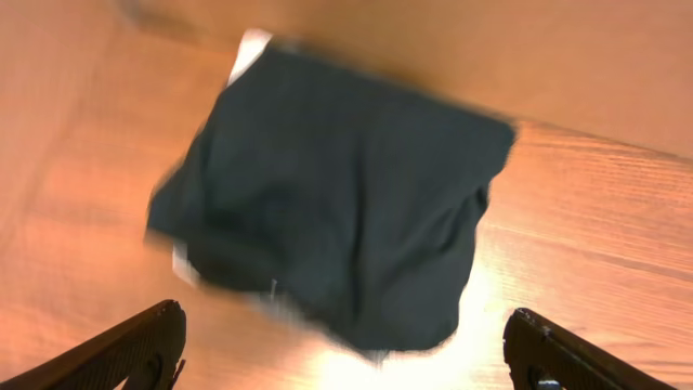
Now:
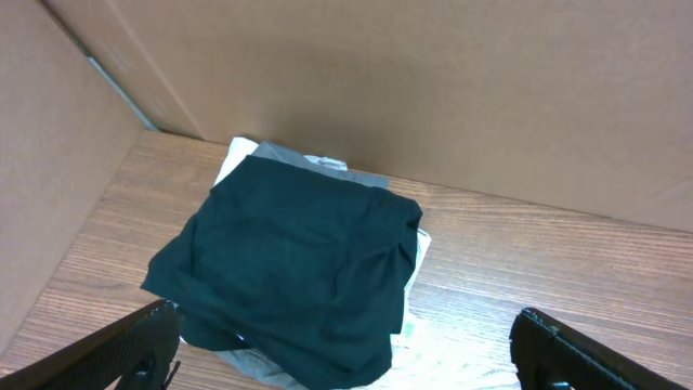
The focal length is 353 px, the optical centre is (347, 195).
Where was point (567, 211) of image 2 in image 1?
[631, 146]
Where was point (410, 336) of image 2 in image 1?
hidden
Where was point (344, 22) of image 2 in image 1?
out of view
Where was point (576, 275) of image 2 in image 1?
[635, 219]
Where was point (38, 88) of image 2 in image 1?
out of view
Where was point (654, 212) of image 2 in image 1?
out of view
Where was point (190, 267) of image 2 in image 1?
[203, 203]
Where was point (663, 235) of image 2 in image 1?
out of view
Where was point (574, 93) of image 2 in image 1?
out of view
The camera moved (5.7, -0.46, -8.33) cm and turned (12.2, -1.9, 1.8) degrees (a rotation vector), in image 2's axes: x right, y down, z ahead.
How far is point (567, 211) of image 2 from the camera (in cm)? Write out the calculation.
Match in image 1: (631, 146)
Lens distortion: small
Without the rotation = (631, 146) rotated by (-12.2, 1.9, -1.8) degrees = (647, 212)
Disparity in x = 647 - 567 = 80 px
Pixels from centre = 647 - 347 = 300 px
Depth = (focal length * move right - pixels from centre * move ahead) / disparity = (353 * 5.7 - 300 * (-8.33)) / 80 = (2012.1 - (-2499)) / 80 = 4511.1 / 80 = 56.4 cm
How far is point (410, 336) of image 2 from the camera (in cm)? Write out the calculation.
Match in image 1: hidden, so can't triangulate
Depth by eye: about 45.8 cm
